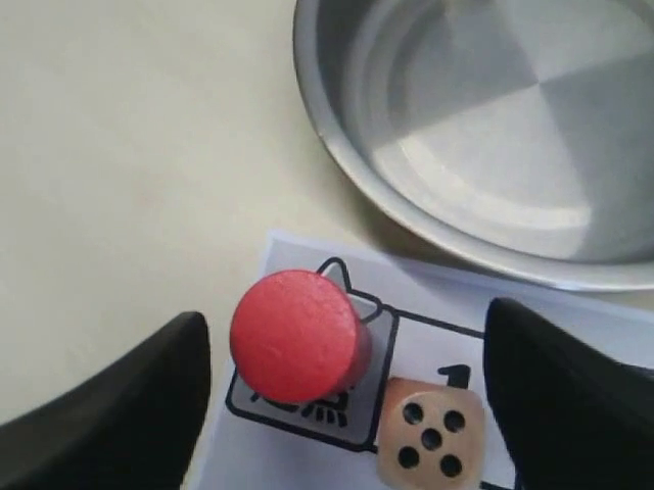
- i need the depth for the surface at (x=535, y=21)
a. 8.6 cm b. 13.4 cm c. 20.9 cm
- c
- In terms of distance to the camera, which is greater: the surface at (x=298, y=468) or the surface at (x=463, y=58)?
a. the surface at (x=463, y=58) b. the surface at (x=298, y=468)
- a
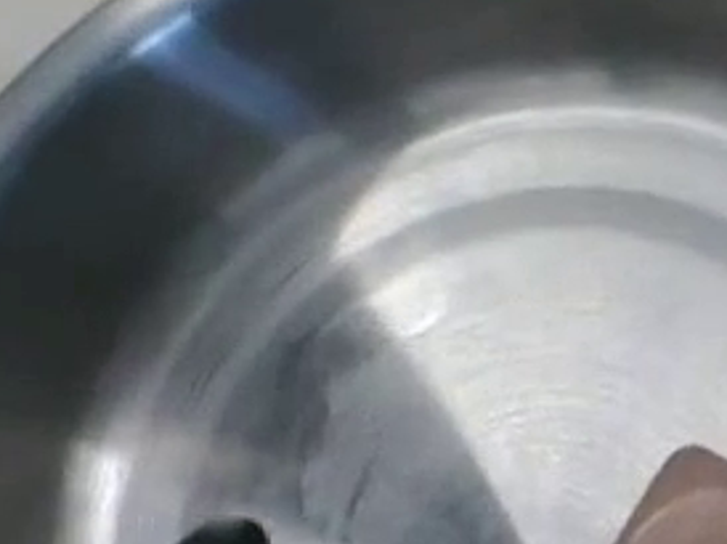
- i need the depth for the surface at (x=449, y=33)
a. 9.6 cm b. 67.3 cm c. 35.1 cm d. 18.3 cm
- d
